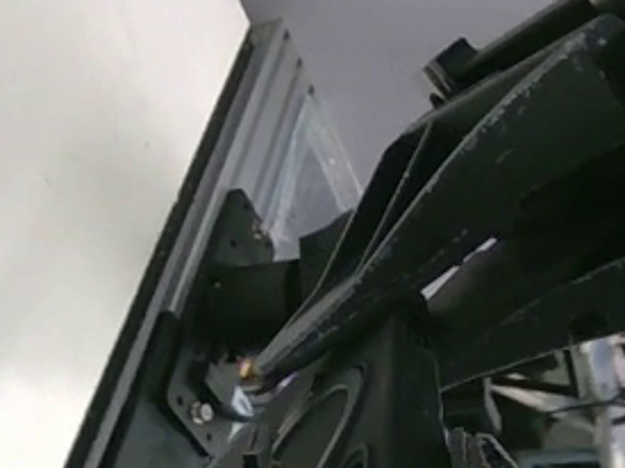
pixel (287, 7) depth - 76.1 centimeters
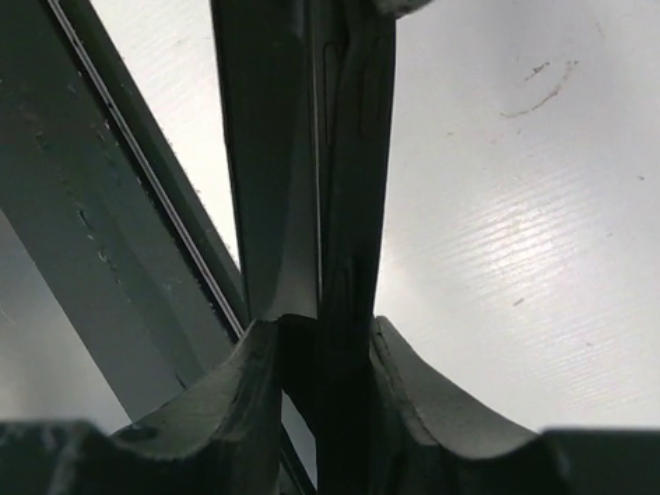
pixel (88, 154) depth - 39.7 centimeters
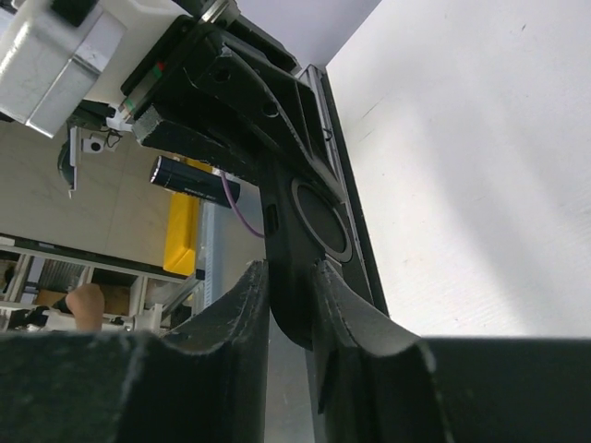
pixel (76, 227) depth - 241.6 centimeters
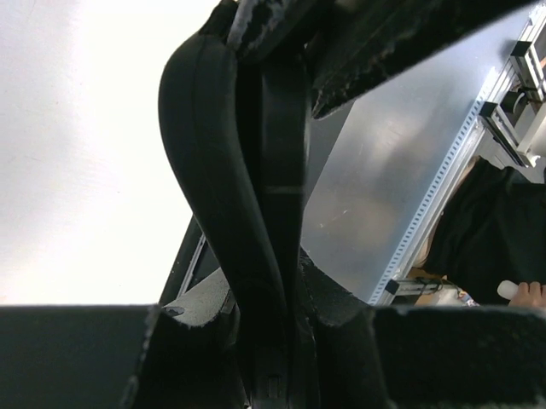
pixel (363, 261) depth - 63.3 centimeters
